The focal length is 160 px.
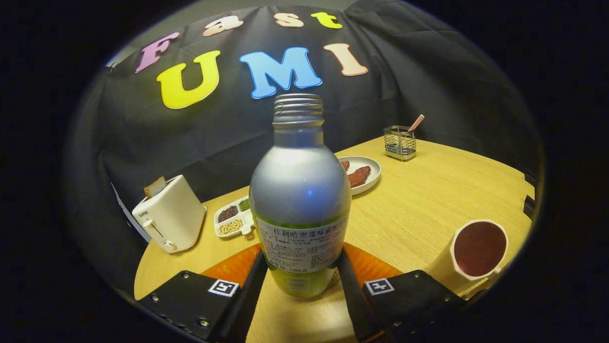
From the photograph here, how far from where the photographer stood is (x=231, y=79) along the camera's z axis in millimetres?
507

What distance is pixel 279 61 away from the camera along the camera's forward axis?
557mm

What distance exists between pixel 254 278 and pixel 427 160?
20.80 inches

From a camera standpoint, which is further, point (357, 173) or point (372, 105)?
point (372, 105)

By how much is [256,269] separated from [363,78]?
0.94 m

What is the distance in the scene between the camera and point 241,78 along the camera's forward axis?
0.52 m

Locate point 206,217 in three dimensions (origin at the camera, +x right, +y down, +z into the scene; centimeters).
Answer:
(-28.2, 14.7, 39.2)

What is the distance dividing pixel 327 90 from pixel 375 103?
0.29 m

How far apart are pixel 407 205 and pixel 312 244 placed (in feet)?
0.87

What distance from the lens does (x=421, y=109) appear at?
2.129 feet

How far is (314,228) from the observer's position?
3.14 inches

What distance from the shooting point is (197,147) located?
0.51m

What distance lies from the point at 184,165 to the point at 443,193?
0.80m

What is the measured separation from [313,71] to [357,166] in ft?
1.76

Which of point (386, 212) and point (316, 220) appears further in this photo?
point (386, 212)

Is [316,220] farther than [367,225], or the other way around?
[367,225]

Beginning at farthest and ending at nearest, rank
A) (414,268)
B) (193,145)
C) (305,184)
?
(193,145)
(414,268)
(305,184)

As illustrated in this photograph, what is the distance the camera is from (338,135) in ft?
2.42

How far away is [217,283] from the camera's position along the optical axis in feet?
0.20

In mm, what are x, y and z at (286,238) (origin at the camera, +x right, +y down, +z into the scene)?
(-10, 42, 83)

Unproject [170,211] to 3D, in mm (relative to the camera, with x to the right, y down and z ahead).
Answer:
(-267, 86, 235)

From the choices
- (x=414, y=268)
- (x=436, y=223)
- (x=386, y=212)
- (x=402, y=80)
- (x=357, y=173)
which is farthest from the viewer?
(x=402, y=80)

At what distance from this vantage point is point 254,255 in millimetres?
112
